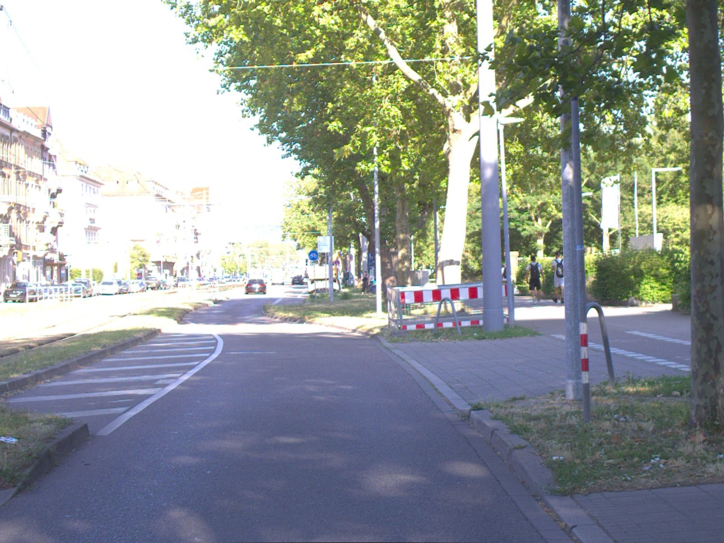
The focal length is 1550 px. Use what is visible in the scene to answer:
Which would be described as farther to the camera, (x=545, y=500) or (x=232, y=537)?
(x=545, y=500)

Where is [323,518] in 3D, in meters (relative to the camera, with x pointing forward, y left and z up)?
(8.95, 0.22, -1.41)

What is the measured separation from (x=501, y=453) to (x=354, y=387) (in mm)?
7340

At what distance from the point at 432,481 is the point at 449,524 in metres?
1.75

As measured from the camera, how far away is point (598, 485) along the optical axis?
31.8 ft

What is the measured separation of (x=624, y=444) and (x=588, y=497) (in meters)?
1.76

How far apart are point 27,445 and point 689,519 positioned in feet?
15.8

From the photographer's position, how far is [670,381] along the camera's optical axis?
17295 mm

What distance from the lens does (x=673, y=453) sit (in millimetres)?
10728

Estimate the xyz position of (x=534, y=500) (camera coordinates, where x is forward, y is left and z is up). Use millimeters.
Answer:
(9657, -1071, -1413)

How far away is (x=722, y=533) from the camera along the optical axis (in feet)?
26.8

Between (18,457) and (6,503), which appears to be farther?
(18,457)

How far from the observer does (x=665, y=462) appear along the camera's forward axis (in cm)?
1035

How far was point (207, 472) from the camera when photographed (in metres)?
10.8

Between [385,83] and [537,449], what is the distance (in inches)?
1342

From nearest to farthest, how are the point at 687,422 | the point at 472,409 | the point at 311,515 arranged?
the point at 311,515
the point at 687,422
the point at 472,409

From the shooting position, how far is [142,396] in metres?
17.6

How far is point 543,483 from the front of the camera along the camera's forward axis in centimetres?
1004

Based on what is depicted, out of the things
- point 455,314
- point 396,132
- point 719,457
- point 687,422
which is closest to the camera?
point 719,457

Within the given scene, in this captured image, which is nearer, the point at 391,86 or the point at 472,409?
the point at 472,409

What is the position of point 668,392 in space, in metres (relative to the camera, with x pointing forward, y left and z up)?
(15.91, -3.14, -1.23)

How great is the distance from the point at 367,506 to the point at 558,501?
1.16 meters

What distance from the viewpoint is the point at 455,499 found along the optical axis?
31.7 feet
